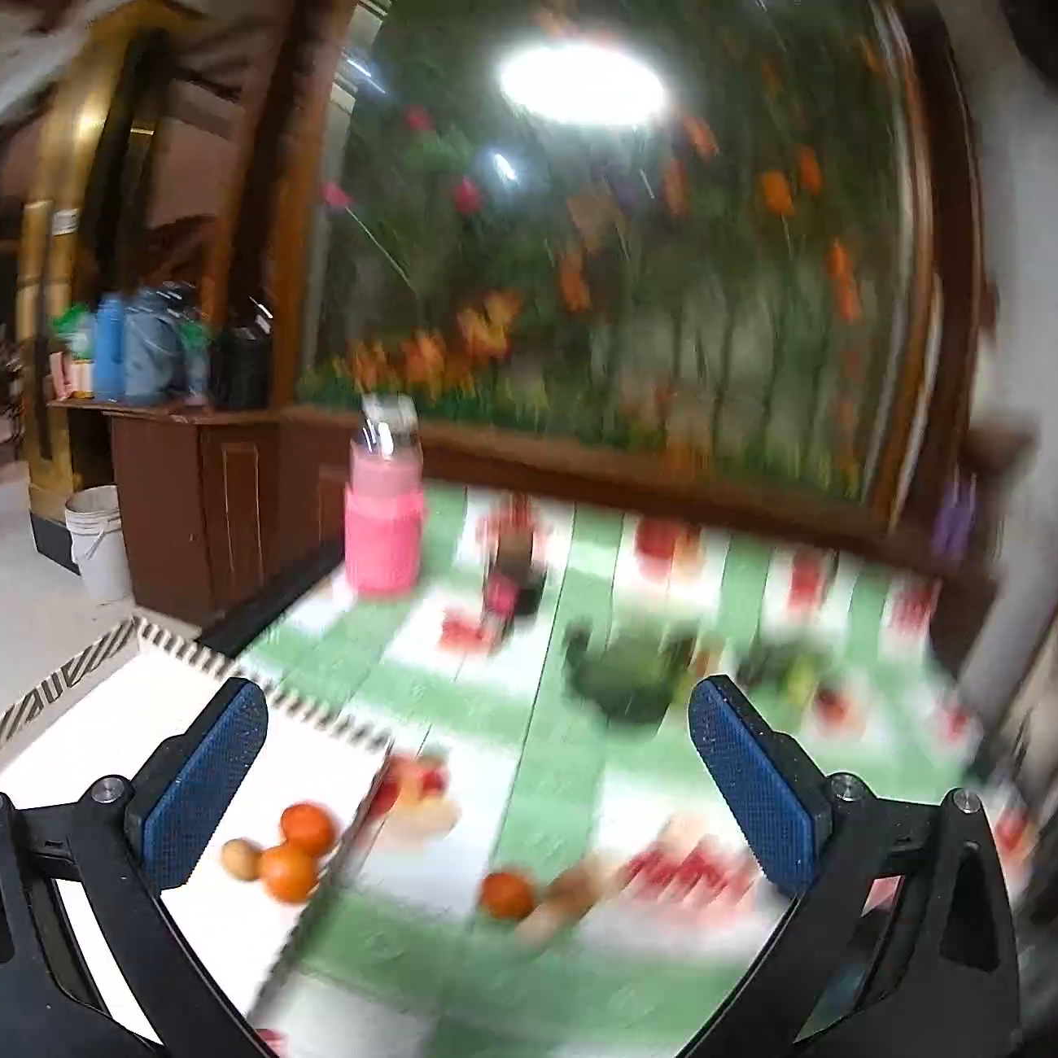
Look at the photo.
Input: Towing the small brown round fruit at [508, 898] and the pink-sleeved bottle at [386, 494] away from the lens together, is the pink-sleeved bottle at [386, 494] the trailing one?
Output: no
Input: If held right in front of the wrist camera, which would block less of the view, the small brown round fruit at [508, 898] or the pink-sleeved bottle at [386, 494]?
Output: the small brown round fruit
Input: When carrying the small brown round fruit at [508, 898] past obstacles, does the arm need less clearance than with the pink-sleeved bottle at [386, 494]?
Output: yes
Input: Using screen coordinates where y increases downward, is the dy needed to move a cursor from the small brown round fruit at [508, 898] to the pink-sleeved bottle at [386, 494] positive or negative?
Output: negative
